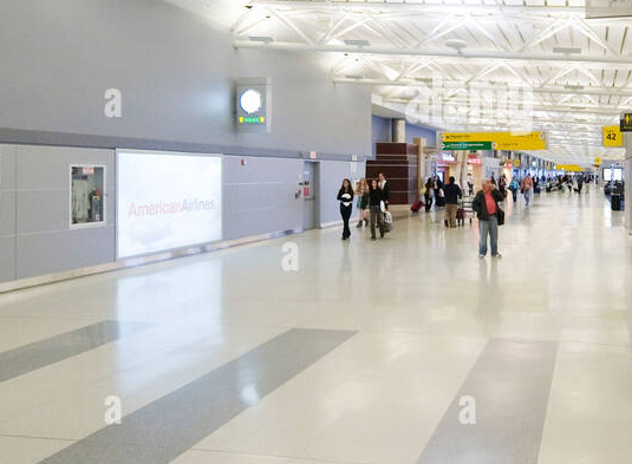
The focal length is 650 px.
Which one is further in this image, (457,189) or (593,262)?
(457,189)

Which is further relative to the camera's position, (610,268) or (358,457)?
(610,268)

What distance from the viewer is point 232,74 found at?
1542cm

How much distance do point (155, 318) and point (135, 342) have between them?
1.13 m

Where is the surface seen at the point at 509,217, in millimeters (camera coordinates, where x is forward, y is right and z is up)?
(22358, 7007, 511)

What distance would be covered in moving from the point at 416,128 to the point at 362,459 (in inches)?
1187

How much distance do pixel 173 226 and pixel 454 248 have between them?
19.0 feet

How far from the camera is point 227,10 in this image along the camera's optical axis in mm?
14261

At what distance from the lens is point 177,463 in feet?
14.2

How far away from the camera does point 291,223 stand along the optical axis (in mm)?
18304

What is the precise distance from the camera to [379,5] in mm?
13054

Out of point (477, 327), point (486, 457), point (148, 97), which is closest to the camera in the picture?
point (486, 457)

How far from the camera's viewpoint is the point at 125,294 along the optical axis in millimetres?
10109

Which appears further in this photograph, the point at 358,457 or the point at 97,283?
the point at 97,283

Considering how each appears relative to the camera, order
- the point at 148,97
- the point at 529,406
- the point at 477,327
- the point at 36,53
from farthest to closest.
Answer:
the point at 148,97, the point at 36,53, the point at 477,327, the point at 529,406

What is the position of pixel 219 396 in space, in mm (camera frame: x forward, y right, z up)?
(5467, -657, -1226)

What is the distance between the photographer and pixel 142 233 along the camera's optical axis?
13148 mm

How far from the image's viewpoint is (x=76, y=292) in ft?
34.4

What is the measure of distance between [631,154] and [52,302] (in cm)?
1369

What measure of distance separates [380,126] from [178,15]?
15.4 metres

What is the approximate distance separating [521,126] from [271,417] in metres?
36.0

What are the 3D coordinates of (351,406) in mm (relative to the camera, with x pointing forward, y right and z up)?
(4987, 318, -1259)

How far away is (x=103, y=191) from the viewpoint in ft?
39.7
